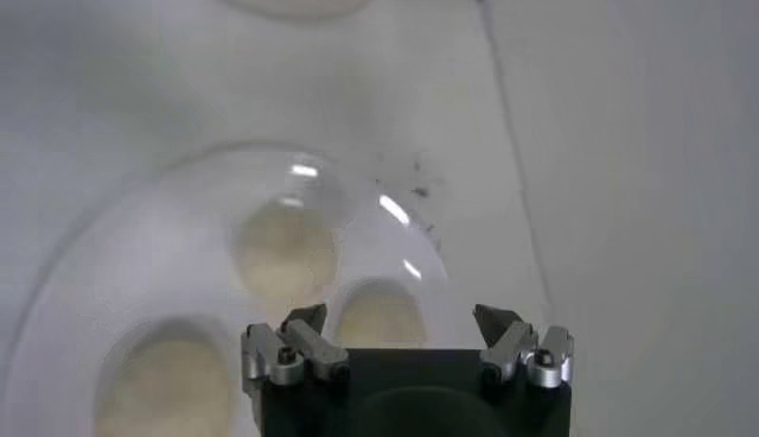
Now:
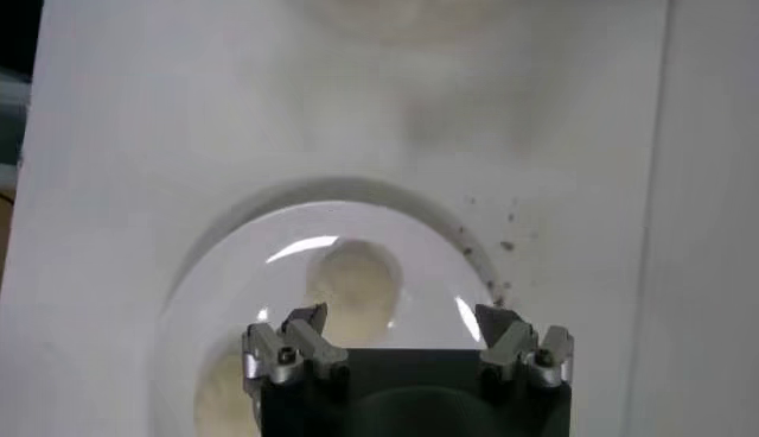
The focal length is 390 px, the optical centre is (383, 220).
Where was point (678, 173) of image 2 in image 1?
[538, 128]
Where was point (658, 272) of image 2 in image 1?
[543, 206]
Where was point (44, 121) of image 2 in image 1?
out of view
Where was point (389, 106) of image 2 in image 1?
[296, 71]
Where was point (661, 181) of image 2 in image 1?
[527, 134]
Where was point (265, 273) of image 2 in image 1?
[181, 236]
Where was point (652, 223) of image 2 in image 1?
[529, 167]
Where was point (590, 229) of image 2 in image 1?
[485, 174]
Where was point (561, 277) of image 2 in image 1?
[472, 217]
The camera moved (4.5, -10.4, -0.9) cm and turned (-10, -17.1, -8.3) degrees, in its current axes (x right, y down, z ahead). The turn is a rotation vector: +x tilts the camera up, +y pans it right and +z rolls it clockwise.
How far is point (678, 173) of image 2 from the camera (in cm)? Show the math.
Match in image 1: (538, 128)
Lens distortion: small
With the camera's turn undone = (538, 128) rotated by (10, 17.1, 8.3) degrees = (734, 65)
Parallax in y = 65 - 173 = -108 px
Pixels from centre = 65 - 220 = -155 px
Depth = (focal length × move down - pixels from centre × move ahead) / parallax = (390 × (-10.4) - (-155) × (-0.9)) / (-108) = (-4056 - 139.5) / (-108) = -4195.5 / (-108) = 38.8 cm
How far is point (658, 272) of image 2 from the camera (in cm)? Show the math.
Match in image 1: (543, 206)
Lens distortion: small
With the camera's turn undone = (543, 206) rotated by (10, 17.1, 8.3) degrees = (714, 165)
Parallax in y = 165 - 272 = -107 px
Pixels from centre = 165 - 220 = -55 px
Depth = (focal length × move down - pixels from centre × move ahead) / parallax = (390 × (-10.4) - (-55) × (-0.9)) / (-107) = (-4056 - 49.5) / (-107) = -4105.5 / (-107) = 38.4 cm
